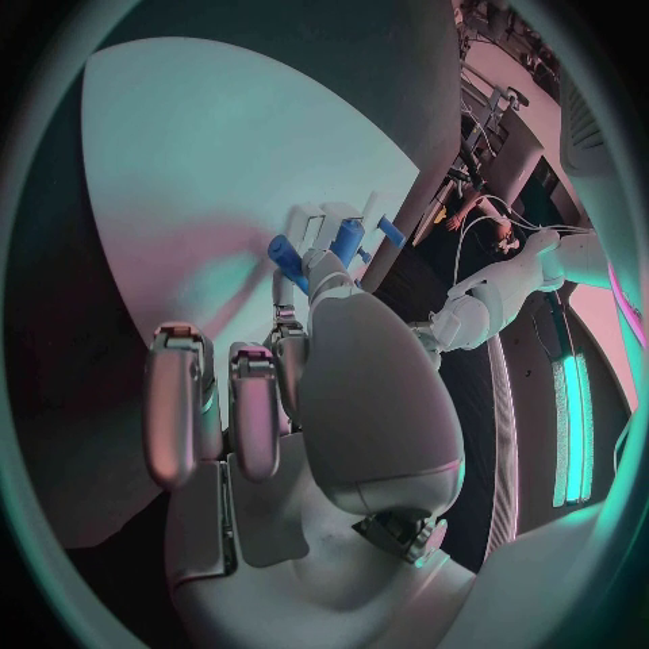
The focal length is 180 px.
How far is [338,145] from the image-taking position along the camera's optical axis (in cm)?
10.0

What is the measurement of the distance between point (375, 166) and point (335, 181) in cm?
5.8

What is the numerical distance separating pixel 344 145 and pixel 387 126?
0.204 feet

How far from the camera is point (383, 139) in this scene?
12.8 centimetres

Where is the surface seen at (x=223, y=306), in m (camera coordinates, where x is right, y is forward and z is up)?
(-0.067, 0.118, 0.010)

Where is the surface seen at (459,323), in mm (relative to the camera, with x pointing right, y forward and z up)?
(244, 263, -1)

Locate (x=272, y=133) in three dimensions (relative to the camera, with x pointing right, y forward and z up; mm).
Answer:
(-22, 67, 72)

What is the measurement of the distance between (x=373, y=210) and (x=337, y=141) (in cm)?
11.3

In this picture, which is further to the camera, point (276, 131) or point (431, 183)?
point (431, 183)

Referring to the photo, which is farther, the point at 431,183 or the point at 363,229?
the point at 431,183

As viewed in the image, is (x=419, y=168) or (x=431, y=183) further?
(x=431, y=183)

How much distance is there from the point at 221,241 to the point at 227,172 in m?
0.030

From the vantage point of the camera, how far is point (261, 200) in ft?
0.293

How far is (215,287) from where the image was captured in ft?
0.333

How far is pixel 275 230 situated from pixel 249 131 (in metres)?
0.056

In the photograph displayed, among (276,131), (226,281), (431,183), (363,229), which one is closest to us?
(276,131)

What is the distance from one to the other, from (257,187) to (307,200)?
0.145 ft

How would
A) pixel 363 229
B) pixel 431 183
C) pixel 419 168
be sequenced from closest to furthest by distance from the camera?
pixel 363 229, pixel 419 168, pixel 431 183

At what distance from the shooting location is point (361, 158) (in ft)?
0.414

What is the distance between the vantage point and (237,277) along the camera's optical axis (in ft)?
0.369

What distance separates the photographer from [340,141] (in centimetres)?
9.9

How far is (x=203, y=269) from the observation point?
0.283 feet

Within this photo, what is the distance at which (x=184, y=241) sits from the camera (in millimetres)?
68
